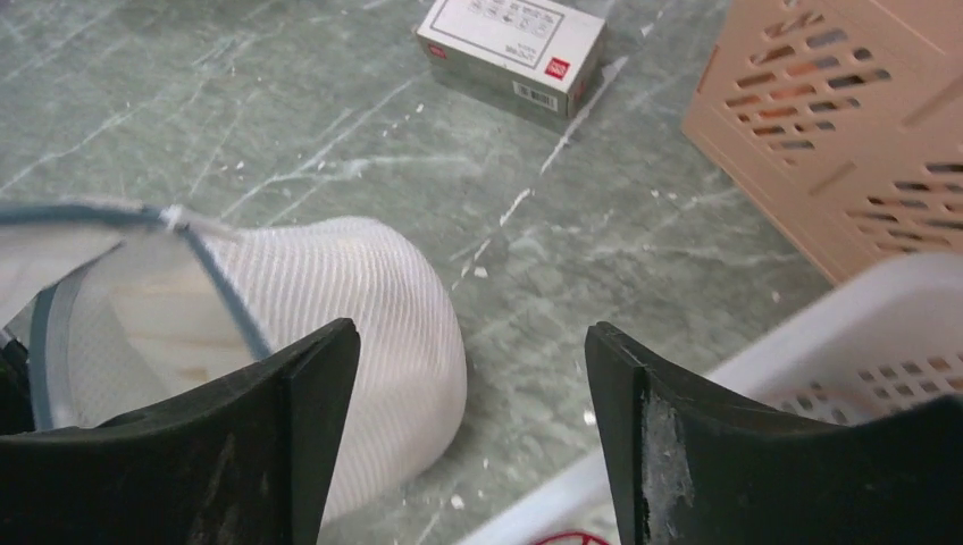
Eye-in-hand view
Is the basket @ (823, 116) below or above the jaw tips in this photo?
Above.
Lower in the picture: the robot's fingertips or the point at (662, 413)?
The point at (662, 413).
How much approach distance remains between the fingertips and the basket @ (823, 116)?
10.2 centimetres.
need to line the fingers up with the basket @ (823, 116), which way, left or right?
Right.
